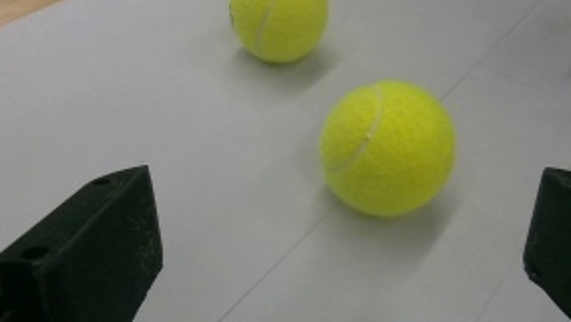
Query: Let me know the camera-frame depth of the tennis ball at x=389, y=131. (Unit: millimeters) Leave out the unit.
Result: 191
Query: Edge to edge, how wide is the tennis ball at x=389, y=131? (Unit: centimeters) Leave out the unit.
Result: 6.3
